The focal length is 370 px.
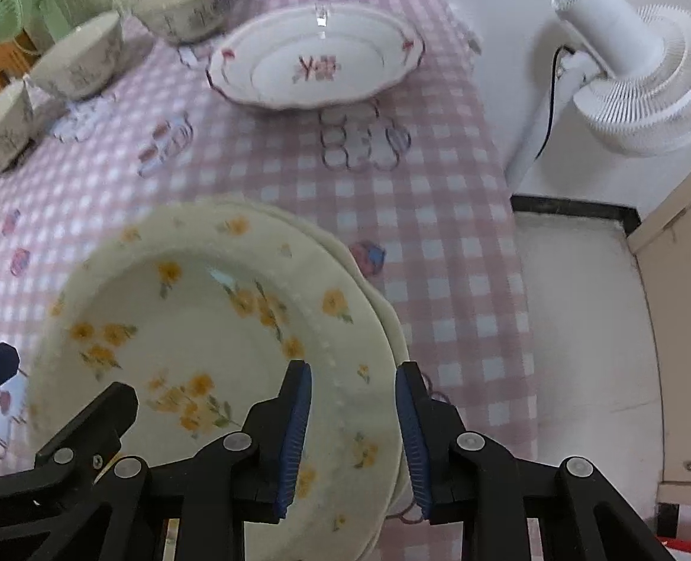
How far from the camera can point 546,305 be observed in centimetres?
93.4

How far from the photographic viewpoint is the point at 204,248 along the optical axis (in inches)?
6.74

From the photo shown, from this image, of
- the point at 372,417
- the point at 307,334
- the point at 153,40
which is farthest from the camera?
the point at 153,40

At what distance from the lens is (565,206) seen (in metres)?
0.980

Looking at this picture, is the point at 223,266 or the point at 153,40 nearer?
the point at 223,266

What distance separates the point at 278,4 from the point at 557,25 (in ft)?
1.591

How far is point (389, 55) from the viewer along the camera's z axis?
26.5 cm

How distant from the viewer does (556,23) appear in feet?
1.462

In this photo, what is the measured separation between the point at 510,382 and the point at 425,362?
0.048m

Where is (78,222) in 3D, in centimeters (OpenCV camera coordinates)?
(-21.8, -4.7, 23.7)

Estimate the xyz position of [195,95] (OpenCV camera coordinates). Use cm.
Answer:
(-13.8, -16.9, 28.2)

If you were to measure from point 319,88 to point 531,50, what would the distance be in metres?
0.521

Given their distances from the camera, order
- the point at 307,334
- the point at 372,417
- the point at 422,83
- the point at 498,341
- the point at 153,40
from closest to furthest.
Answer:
the point at 372,417, the point at 307,334, the point at 498,341, the point at 422,83, the point at 153,40

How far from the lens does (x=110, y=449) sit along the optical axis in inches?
3.76

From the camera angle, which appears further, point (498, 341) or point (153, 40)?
point (153, 40)

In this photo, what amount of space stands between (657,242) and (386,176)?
3.712 feet

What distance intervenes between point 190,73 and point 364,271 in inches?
10.93

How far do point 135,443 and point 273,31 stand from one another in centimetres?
35.1

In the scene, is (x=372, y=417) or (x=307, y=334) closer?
(x=372, y=417)

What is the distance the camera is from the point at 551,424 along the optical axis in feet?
2.660

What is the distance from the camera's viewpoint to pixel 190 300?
0.594 ft

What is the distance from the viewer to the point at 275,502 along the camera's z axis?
0.065m

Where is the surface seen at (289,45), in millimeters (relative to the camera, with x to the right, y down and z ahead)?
(-54, -223, 292)
